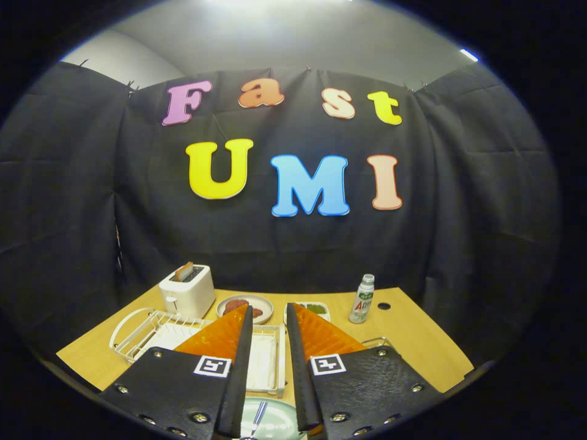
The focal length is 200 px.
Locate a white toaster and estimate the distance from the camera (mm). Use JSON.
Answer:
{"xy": [186, 289], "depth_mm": 485}

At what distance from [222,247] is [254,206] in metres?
0.259

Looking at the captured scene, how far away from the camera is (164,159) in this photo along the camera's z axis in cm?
82.5

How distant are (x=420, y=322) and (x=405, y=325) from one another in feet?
0.229

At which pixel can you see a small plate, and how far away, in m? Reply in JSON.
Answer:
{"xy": [266, 310], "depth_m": 0.626}

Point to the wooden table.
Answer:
(419, 343)

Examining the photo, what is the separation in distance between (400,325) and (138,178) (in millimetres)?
1382

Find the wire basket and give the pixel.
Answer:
(376,341)

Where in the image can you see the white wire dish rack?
(151, 330)

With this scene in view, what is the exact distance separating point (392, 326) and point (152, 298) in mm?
922

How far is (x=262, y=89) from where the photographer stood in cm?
87.5

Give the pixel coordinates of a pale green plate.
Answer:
[275,425]

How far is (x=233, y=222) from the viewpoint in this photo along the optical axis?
34.35 inches

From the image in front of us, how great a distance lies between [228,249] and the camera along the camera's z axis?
2.856 feet

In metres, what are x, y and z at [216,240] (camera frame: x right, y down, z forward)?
(-0.349, 0.106, 0.864)

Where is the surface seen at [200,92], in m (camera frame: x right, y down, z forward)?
(-0.502, -0.858, 0.831)

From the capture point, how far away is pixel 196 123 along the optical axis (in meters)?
0.844

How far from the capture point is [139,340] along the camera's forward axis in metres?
0.344

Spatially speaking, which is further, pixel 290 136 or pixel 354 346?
pixel 290 136

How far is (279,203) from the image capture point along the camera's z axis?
89.3cm

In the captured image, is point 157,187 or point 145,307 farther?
point 157,187

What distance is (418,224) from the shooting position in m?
0.944

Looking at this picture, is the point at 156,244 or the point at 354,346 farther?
the point at 156,244
